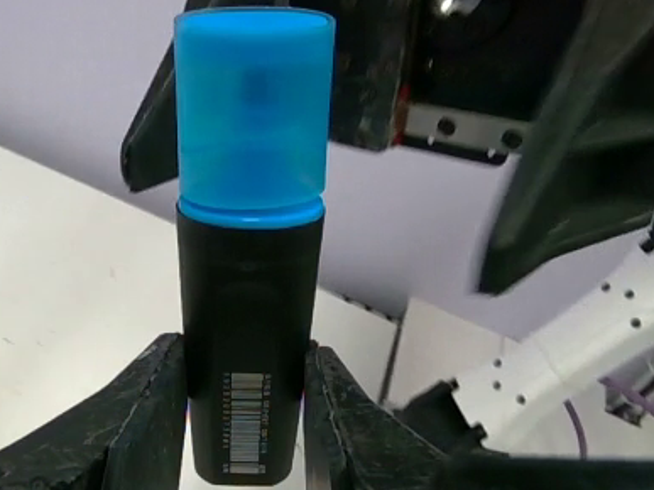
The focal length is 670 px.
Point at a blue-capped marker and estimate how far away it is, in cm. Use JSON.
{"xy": [256, 65], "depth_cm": 10.3}
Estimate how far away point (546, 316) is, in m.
0.818
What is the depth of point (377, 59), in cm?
20.1
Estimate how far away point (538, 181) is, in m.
0.127
